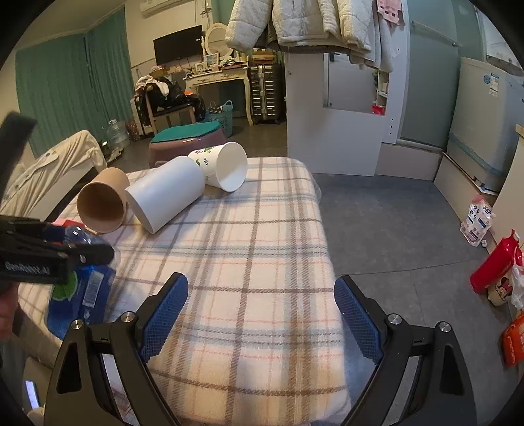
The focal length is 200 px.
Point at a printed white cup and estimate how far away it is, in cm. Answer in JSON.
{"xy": [222, 164], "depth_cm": 26.5}
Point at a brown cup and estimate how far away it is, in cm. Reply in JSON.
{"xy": [102, 202], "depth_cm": 28.3}
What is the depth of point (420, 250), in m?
0.768
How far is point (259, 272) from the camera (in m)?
0.194
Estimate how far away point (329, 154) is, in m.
1.168
